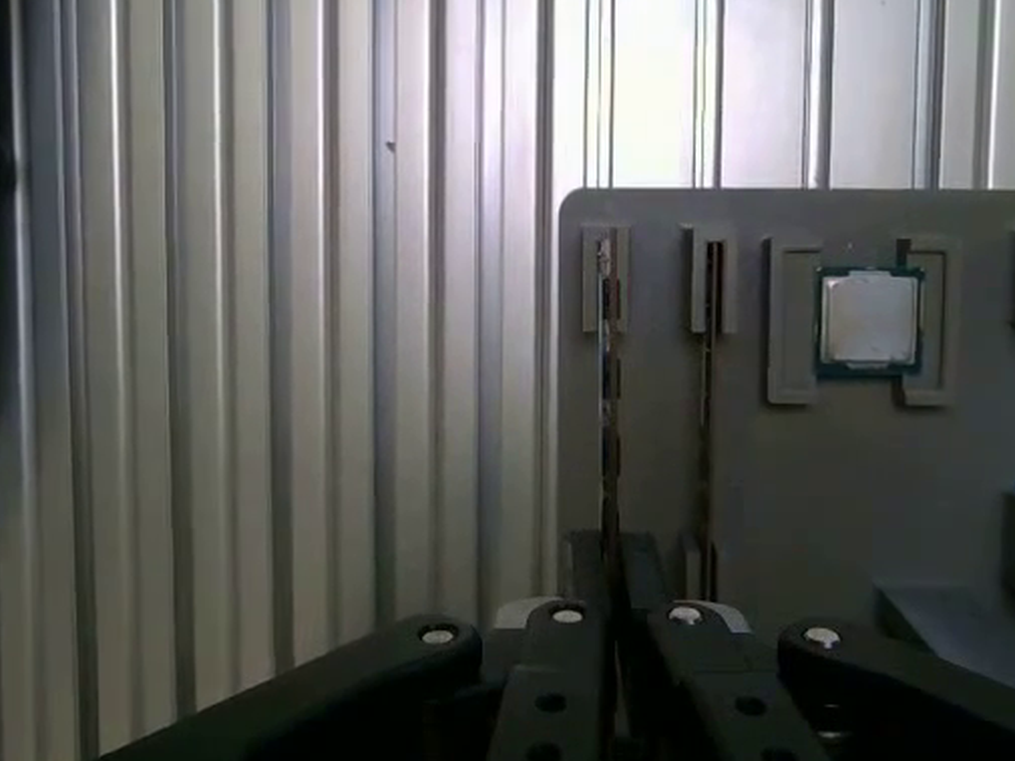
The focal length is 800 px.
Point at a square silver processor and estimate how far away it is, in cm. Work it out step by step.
Location: (865, 304)
Opposite edges: (821, 318), (918, 320)
Apparent span = √((918 − 821)² + (320 − 318)²) = 97 px
True span ≈ 3.3 cm
Depth = focal length × true span / apparent span = 800 × 3.3 / 97 = 27.2 cm
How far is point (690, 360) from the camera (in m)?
0.28
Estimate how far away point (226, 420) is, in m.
0.30
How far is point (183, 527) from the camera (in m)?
0.30
